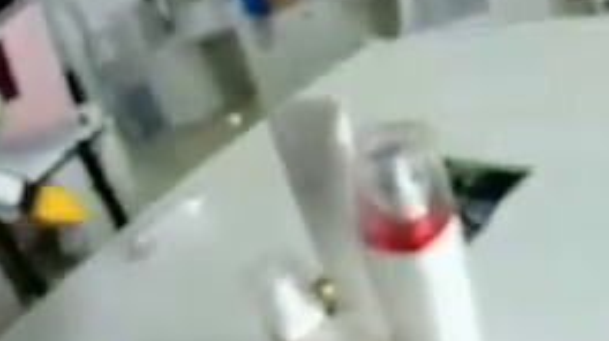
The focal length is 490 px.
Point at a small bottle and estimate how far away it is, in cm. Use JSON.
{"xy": [411, 236], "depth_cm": 21.6}
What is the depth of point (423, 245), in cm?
21.6
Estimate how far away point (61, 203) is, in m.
0.39
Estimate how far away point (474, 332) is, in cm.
25.8
